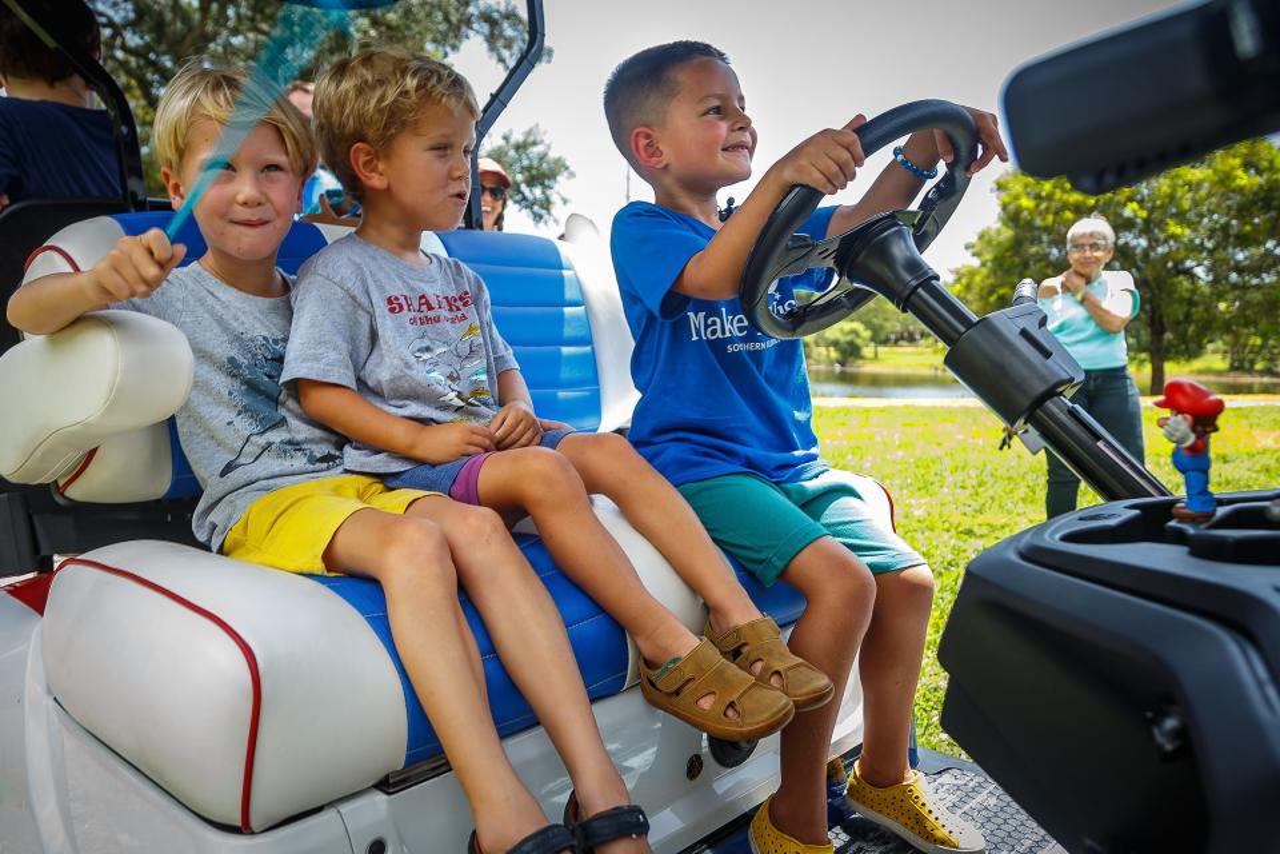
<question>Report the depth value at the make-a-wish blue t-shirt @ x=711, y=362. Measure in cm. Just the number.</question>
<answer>183.8</answer>
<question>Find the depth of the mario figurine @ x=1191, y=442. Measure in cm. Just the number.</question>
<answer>108.1</answer>
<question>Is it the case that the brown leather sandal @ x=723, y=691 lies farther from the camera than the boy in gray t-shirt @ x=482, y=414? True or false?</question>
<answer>False.</answer>
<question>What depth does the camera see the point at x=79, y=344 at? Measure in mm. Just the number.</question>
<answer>1507</answer>
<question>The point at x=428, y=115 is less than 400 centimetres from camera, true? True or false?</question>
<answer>True.</answer>
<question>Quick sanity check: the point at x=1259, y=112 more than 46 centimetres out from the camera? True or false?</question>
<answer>True.</answer>
